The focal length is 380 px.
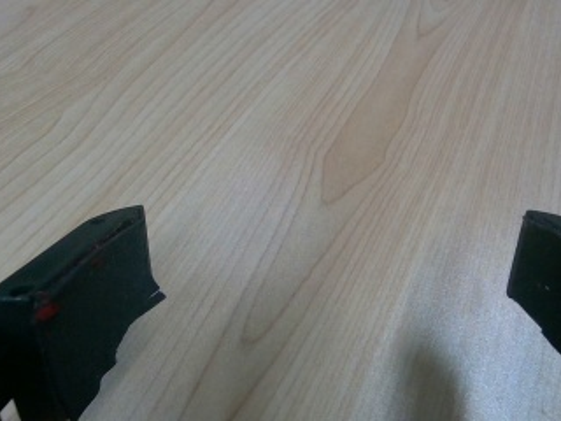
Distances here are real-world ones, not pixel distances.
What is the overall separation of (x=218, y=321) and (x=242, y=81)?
12.1 centimetres

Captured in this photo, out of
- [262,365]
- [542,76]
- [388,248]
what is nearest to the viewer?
[262,365]

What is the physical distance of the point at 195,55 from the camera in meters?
0.20

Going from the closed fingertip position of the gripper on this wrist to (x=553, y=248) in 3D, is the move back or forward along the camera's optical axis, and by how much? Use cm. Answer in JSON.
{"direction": "back", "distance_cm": 3.9}

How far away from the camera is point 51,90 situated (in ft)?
0.63

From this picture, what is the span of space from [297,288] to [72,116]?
13.4cm

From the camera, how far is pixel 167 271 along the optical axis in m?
0.13

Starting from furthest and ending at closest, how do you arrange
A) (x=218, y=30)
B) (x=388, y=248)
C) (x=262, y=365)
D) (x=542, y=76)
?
1. (x=218, y=30)
2. (x=542, y=76)
3. (x=388, y=248)
4. (x=262, y=365)

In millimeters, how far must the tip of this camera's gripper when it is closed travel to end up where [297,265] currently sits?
22

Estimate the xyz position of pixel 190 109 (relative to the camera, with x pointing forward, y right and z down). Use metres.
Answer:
(0.179, -0.042, -0.047)

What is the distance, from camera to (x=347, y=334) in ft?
0.38

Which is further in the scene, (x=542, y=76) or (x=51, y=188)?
(x=542, y=76)

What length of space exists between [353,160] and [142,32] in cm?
14.9

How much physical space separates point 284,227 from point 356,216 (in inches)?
1.06

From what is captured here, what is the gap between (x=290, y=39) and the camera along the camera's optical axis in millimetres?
209

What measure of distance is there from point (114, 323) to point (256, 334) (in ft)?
0.17

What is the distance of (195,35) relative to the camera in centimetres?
21.5

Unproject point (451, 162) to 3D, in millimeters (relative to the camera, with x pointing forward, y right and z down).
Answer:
(154, 71, -20)

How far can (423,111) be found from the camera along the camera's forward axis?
17.2cm

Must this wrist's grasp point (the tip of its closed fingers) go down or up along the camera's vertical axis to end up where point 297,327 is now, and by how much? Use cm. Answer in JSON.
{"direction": "down", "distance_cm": 2.9}

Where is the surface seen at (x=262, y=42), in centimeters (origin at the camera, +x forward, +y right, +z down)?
(20.9, -1.0, -9.2)

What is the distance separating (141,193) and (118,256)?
3.11 inches

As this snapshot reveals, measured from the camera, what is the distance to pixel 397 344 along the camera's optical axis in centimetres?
11.3

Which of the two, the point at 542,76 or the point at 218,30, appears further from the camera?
the point at 218,30

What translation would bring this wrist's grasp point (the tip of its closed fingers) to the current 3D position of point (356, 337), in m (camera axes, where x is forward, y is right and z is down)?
(0.002, 0.009, 0.031)

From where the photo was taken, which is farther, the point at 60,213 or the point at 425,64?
the point at 425,64

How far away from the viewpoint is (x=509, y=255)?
5.07 inches
